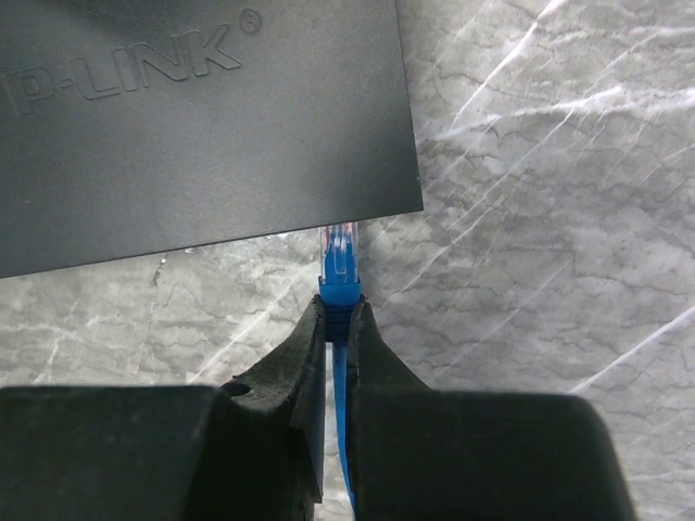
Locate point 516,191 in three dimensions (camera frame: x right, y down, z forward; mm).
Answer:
(51, -21, 136)

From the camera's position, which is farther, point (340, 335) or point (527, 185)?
point (527, 185)

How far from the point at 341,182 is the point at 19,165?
3.52 inches

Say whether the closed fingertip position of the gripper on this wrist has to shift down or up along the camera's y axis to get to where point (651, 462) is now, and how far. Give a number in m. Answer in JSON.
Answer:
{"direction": "down", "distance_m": 0.062}

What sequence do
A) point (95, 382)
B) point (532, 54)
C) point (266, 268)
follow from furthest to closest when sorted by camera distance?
point (95, 382) > point (266, 268) > point (532, 54)

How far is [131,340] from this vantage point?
0.542 ft

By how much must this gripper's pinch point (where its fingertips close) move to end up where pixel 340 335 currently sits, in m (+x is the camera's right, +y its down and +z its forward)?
(0.001, 0.001, -0.041)

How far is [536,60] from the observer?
0.124 metres

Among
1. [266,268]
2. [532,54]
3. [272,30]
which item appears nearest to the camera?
[272,30]

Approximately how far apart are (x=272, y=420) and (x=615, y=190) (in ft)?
0.438

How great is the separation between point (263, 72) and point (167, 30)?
0.082ft

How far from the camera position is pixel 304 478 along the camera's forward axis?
0.070 metres

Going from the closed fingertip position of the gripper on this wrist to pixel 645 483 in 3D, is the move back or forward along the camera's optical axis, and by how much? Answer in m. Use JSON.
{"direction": "forward", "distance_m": 0.020}

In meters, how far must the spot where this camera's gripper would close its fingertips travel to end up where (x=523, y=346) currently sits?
0.068

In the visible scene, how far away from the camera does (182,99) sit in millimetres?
108

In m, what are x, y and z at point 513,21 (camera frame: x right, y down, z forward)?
(0.045, -0.068, 0.121)

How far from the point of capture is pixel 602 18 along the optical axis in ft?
0.390

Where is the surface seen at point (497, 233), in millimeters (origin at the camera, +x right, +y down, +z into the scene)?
(47, -8, 141)

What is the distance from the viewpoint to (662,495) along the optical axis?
0.170 metres

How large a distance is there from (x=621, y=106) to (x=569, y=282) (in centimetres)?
5.7

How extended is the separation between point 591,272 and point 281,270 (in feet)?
0.347

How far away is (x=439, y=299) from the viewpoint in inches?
5.91

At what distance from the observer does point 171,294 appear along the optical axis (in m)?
0.157

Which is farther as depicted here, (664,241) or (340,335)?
(664,241)

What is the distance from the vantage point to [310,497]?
72 millimetres

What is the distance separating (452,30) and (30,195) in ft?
0.423
